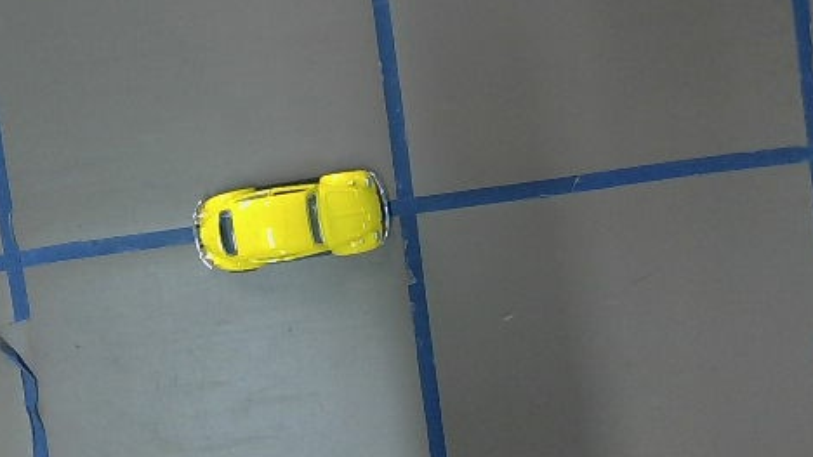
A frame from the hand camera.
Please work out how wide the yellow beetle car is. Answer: 4.1 cm
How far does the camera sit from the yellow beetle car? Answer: 44.9 cm
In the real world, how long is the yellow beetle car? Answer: 11.4 cm
